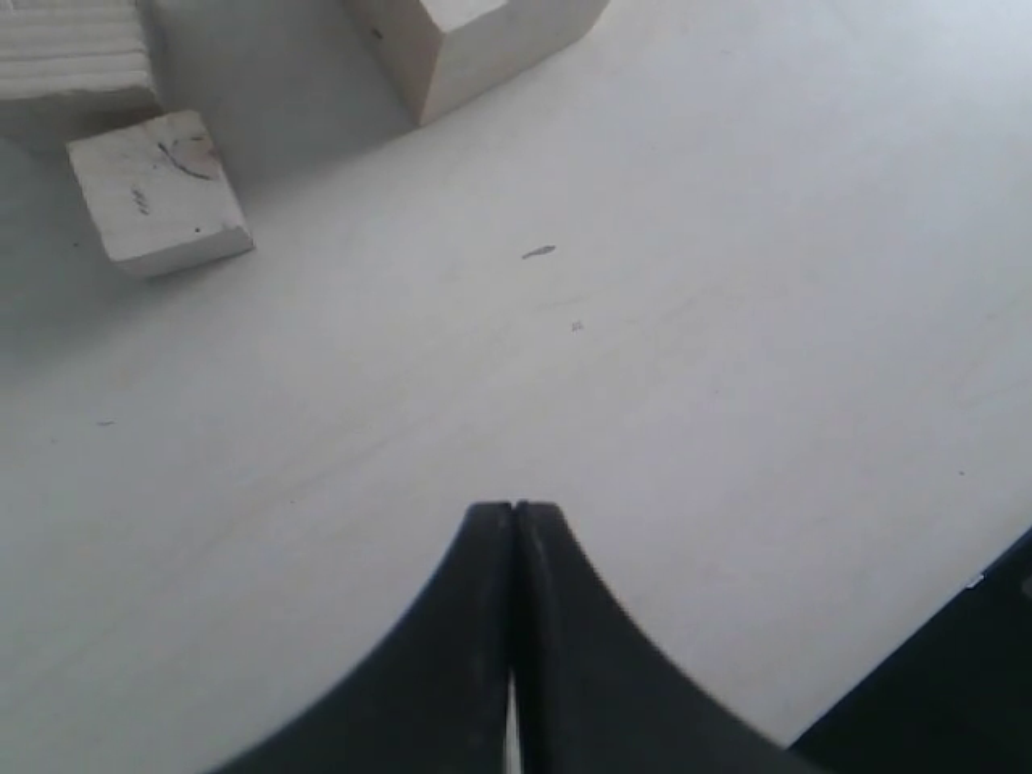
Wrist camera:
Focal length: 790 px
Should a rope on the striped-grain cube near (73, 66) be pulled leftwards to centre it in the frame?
No.
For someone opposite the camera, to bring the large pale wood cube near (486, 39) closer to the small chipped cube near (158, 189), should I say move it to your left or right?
Right.
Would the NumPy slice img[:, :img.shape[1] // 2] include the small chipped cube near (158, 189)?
Yes.
